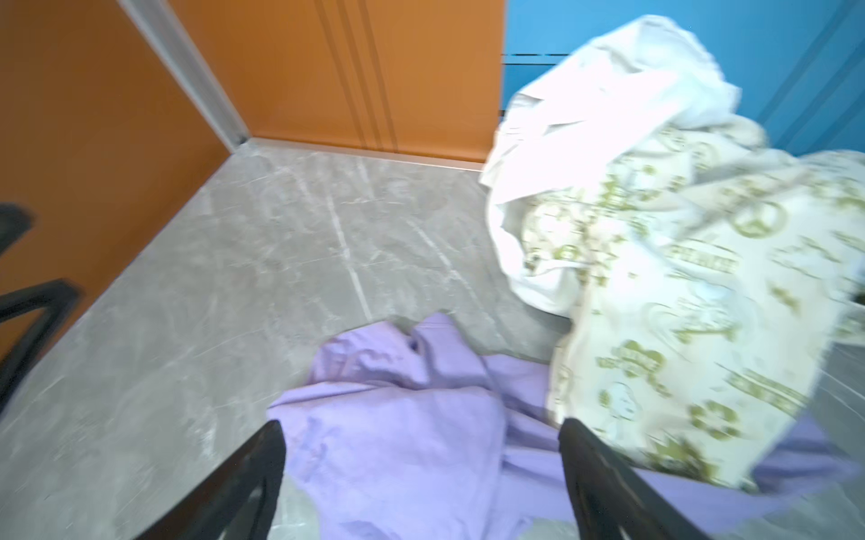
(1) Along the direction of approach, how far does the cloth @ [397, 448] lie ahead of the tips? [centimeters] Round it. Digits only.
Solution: 10
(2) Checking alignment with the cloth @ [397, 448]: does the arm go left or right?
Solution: left
